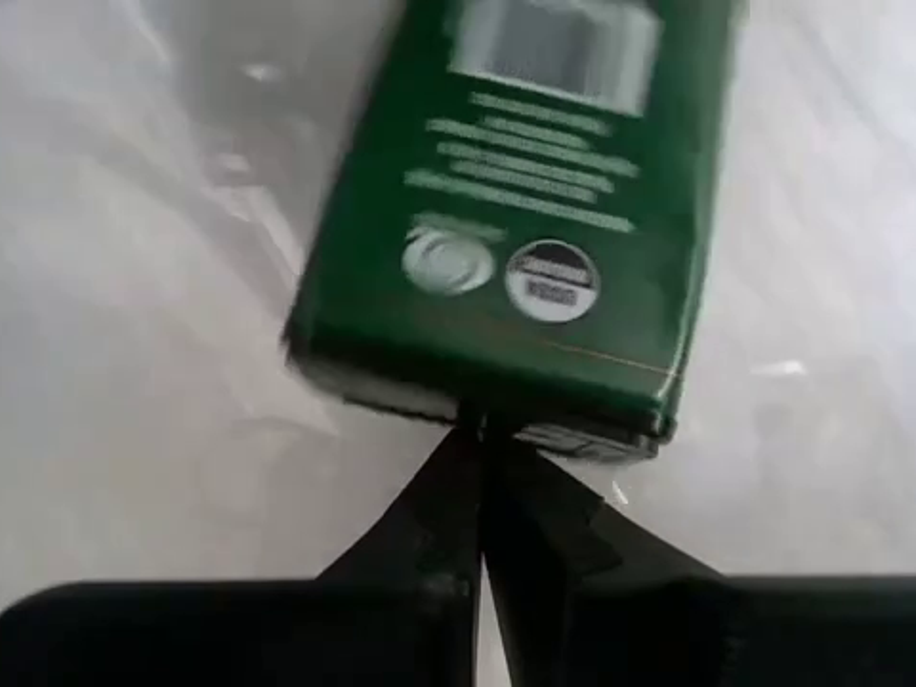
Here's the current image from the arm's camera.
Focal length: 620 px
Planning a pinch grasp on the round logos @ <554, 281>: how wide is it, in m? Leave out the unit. 0.014
